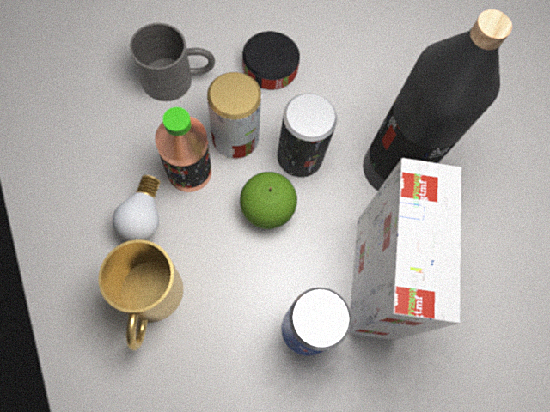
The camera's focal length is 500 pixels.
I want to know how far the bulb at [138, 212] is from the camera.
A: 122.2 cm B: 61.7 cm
B
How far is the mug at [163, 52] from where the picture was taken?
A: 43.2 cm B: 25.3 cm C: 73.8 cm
C
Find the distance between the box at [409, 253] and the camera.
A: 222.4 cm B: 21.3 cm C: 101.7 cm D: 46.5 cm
D
